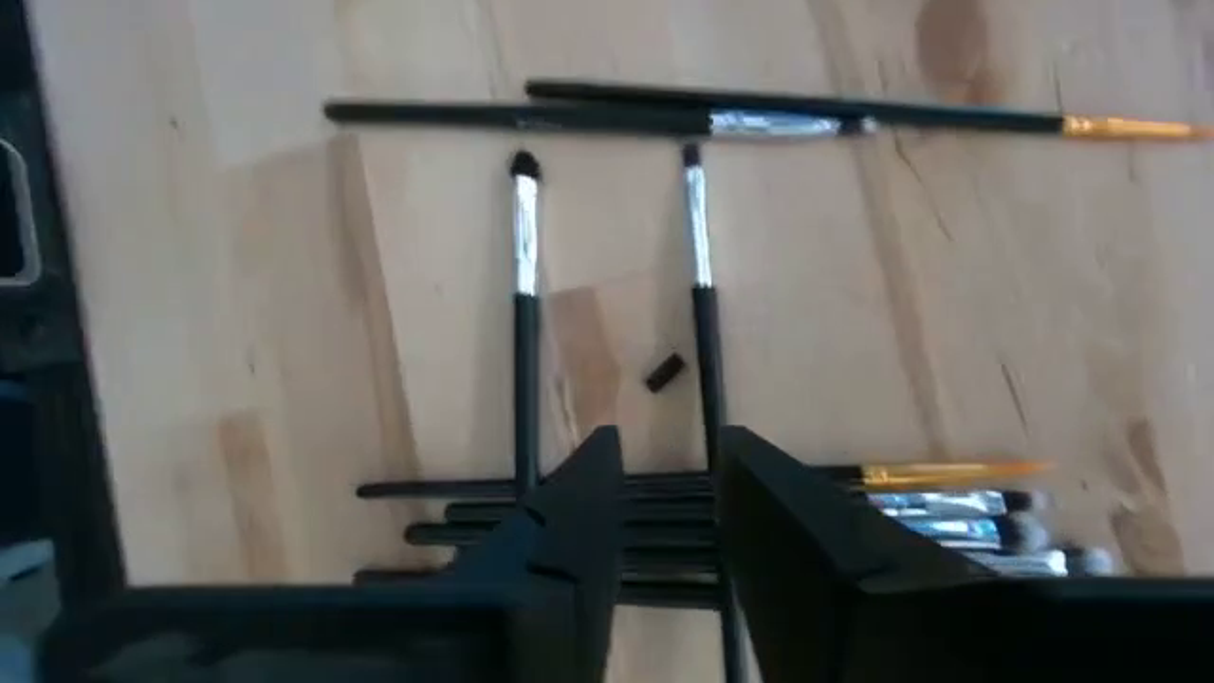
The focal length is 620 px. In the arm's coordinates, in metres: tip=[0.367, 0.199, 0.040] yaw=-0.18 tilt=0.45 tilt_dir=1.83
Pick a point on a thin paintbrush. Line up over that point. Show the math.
Thin paintbrush: pixel (600, 93)
Where the gripper would land: (698, 423)
Offset right in the picture ≈ -0.023 m
Offset up in the picture ≈ 0.084 m
Picture right, in the arm's axes = (cos(yaw), sin(yaw)) = (cos(-0.18), sin(-0.18)) = (0.984, -0.179)
Picture up, in the arm's axes = (-sin(yaw), cos(yaw)) = (0.179, 0.984)
Move = offset right * picture right + offset up * picture up = -0.023 * (0.984, -0.179) + 0.084 * (0.179, 0.984) = (-0.008, 0.087) m
New position = tip + move = (0.367, 0.199) + (-0.008, 0.087) = (0.359, 0.286) m
Length of the move = sqrt((-0.008)^2 + 0.087^2) = 0.087 m
Lined up before the move (within 0.02 m)? 0.087 >= 0.02, so no
